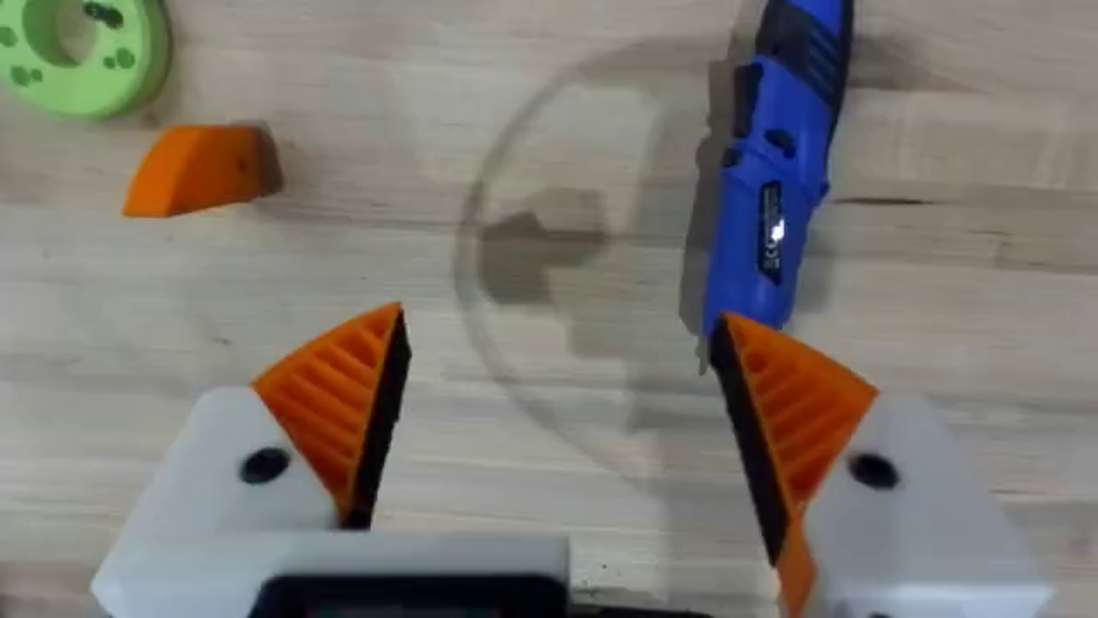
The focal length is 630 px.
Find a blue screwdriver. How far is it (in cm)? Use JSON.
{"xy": [791, 84], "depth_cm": 29.5}
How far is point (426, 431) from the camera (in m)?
0.39
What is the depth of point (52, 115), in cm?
34.6
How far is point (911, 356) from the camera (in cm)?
36.5
